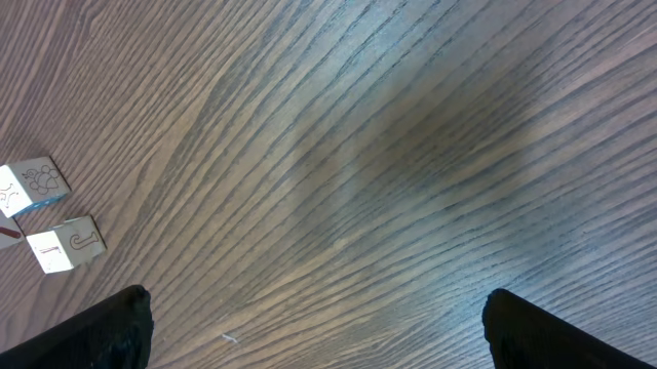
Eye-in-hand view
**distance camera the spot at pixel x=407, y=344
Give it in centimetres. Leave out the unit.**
21.6

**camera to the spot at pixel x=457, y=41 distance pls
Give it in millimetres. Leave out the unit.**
157

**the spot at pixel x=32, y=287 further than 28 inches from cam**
no

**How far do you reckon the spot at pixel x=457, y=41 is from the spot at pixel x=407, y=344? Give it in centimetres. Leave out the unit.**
18.3

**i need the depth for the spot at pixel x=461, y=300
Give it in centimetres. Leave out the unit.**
19.7

